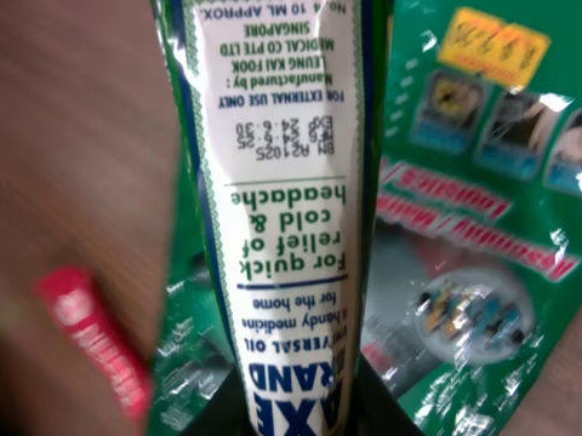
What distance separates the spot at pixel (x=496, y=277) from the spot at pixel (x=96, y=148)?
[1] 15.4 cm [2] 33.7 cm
[1] 15.4 cm
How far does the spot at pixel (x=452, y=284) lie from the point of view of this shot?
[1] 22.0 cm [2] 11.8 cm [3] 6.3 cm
[2] 11.8 cm
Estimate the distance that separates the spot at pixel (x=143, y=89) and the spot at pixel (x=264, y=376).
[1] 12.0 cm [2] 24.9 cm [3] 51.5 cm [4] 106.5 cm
[1] 12.0 cm
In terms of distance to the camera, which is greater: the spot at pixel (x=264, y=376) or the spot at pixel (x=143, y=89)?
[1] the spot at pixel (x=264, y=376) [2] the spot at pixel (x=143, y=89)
[2] the spot at pixel (x=143, y=89)
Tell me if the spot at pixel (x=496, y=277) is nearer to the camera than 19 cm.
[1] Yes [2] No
[1] Yes
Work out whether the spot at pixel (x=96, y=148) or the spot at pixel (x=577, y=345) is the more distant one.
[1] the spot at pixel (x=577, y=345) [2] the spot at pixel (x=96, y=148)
[2] the spot at pixel (x=96, y=148)
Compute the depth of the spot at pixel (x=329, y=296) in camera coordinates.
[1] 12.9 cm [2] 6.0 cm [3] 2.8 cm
[2] 6.0 cm
